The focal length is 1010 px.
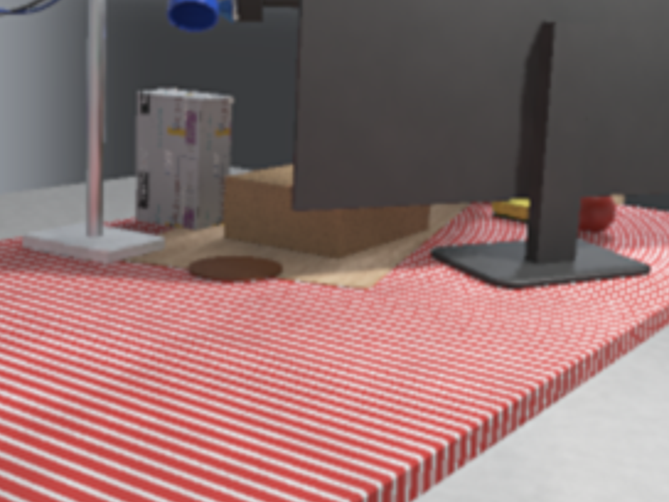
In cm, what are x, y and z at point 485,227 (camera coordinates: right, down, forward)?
(20.4, -3.1, 135.0)

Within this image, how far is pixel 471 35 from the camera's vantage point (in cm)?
104.1

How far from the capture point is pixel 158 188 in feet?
4.200

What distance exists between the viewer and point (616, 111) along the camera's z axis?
3.757 feet

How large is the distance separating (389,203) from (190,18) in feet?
1.753

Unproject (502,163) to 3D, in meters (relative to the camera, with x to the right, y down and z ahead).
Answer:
(0.185, -0.096, 1.095)

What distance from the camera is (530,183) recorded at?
1.114 m

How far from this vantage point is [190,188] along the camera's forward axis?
1.252 m

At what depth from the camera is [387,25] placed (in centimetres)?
100.0

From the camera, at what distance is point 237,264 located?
3.574 ft

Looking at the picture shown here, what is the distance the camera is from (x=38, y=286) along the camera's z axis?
3.313 ft

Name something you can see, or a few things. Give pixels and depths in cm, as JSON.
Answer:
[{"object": "box", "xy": [183, 158], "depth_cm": 125.1}, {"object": "monitor", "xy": [515, 35], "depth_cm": 106.4}, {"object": "coaster", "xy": [234, 269], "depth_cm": 106.9}]

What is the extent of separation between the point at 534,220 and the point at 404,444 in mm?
502
